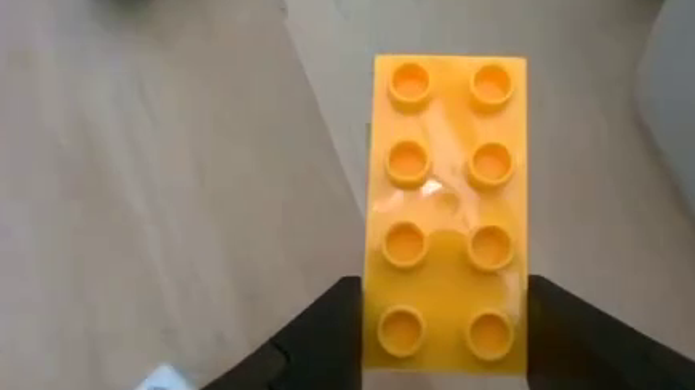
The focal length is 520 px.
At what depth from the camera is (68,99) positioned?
0.20 metres

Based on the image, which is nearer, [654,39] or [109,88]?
[654,39]

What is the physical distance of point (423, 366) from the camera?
91mm

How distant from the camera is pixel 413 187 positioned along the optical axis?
98 mm

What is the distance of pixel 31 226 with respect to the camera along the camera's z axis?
18.4 centimetres

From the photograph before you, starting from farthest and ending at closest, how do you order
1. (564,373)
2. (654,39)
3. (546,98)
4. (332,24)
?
1. (332,24)
2. (546,98)
3. (654,39)
4. (564,373)

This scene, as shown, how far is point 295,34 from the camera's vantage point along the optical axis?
0.19 meters

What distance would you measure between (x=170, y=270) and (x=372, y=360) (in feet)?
0.32

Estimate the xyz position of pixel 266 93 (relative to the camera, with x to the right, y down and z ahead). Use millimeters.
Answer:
(-28, -35, 184)

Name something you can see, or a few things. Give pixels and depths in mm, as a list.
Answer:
- yellow brick [445, 206]: 96 mm

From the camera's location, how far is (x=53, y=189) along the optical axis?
7.35 inches

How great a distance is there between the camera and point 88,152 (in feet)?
0.62

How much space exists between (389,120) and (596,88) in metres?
0.10

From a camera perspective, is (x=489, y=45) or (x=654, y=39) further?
(x=489, y=45)

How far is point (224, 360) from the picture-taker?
6.23 inches

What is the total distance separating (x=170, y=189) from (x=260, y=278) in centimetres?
4.5

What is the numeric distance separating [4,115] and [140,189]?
0.07 meters

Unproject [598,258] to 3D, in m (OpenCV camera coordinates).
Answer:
(0.076, 0.019, 0.149)
